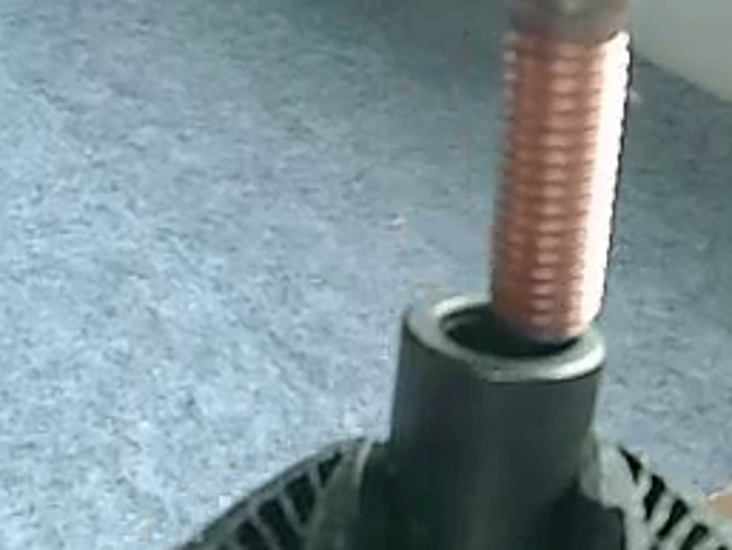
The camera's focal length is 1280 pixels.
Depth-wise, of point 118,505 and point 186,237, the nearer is point 118,505.
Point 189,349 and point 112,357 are 2.2 centimeters apart.
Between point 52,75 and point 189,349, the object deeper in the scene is point 52,75.
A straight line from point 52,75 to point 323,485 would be 48.7 centimeters long.
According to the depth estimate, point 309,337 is 42.1 centimeters from the camera.
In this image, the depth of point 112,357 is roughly 40.4 centimeters.
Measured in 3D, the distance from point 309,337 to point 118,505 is 9.4 centimeters.
